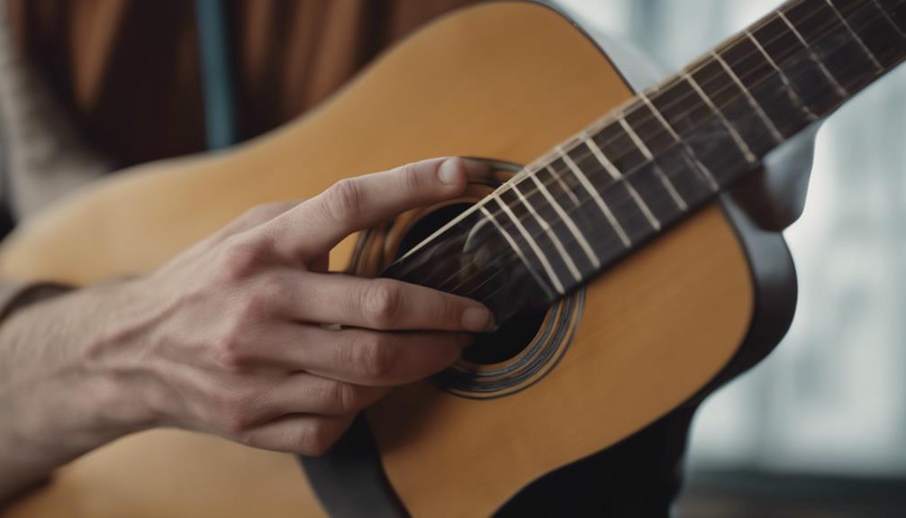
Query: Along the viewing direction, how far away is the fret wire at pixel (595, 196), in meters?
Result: Maybe 0.385 m.
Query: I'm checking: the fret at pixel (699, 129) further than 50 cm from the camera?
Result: no
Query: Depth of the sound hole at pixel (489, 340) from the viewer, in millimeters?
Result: About 429 mm from the camera.
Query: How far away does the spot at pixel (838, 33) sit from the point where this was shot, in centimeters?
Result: Maybe 35.4 cm.
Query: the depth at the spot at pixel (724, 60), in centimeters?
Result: About 37.2 cm.
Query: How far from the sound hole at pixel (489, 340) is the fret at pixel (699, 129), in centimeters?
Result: Around 14.9 cm.
